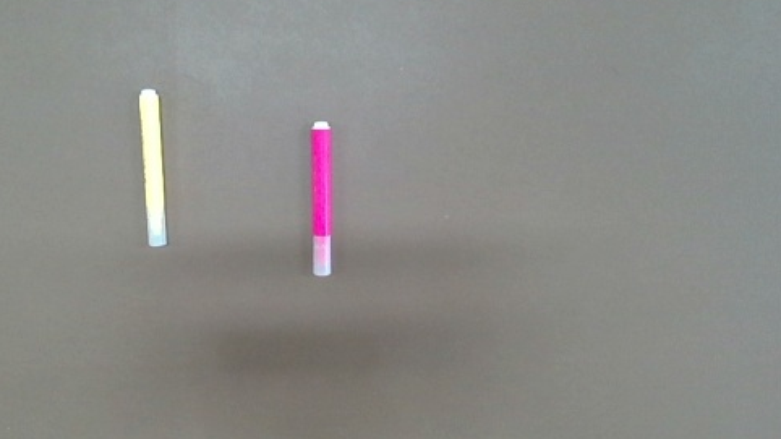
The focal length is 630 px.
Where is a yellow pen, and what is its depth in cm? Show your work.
Location: (149, 167)
Edges: (149, 89), (156, 246)
Size in the image = sqrt((156 - 149)**2 + (246 - 89)**2) = 157 px
Real size ~ 13.4 cm
Distance = focal length * real size / size in the image = 630 * 13.4 / 157 = 53.8 cm
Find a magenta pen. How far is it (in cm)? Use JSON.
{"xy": [320, 196], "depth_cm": 54.4}
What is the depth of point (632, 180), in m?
0.55
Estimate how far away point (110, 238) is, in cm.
55.2
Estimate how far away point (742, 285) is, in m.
0.57
